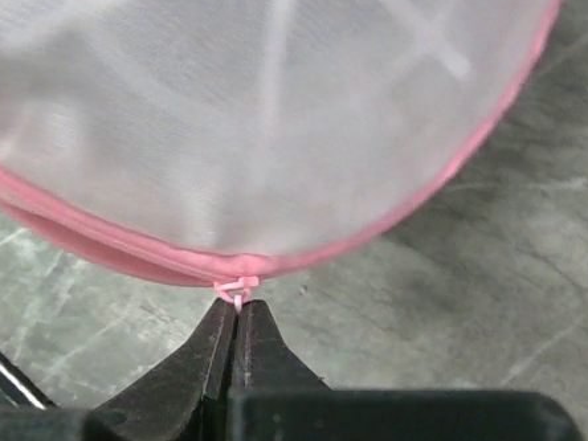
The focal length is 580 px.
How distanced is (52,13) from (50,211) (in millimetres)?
38

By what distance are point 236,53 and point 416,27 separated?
0.138ft

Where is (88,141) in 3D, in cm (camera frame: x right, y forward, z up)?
(-4.1, 11.2, 1.6)

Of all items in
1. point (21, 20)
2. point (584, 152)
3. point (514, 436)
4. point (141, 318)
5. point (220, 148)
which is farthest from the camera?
point (141, 318)

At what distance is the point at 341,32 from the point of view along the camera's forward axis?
0.413 feet

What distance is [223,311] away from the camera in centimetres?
13.0

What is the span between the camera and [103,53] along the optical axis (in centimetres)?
10.7

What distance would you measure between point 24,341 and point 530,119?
0.778 feet

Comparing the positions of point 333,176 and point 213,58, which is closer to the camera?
point 213,58

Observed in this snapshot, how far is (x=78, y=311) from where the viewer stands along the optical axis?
256 mm

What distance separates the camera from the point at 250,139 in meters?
0.127

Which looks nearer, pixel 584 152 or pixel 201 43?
pixel 201 43

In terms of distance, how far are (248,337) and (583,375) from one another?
136 millimetres

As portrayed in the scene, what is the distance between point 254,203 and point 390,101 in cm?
3.9

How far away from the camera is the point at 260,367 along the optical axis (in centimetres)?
9.4

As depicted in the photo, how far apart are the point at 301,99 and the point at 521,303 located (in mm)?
119

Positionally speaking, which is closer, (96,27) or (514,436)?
(514,436)

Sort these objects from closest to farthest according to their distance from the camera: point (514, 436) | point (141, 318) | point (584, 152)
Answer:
point (514, 436) < point (584, 152) < point (141, 318)

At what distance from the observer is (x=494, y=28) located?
13.9 cm

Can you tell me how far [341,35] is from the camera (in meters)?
0.126

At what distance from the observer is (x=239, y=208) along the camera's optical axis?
132mm

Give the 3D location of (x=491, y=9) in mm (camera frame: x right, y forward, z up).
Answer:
(45, 136, 49)

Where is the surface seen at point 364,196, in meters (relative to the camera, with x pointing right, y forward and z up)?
(0.017, 0.141, 0.006)
